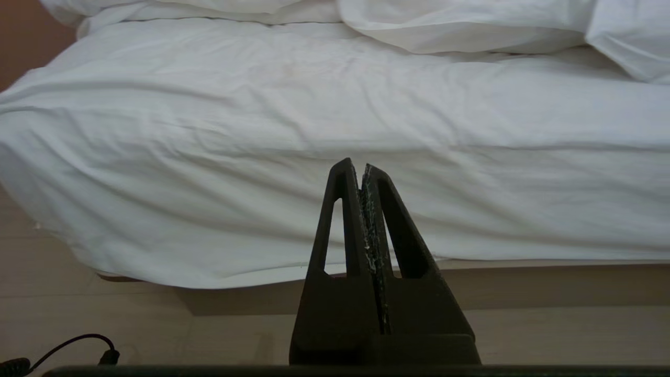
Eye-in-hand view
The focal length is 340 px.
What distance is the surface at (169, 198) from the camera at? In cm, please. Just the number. 48.6
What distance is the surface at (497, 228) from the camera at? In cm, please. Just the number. 50.7
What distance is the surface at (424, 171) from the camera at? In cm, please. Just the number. 45.6
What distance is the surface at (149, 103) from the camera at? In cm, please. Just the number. 45.8
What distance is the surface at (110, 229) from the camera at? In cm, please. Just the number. 52.1
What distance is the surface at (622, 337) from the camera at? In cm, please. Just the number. 79.8
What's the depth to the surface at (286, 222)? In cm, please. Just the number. 50.6
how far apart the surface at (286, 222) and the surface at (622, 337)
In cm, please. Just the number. 85.7
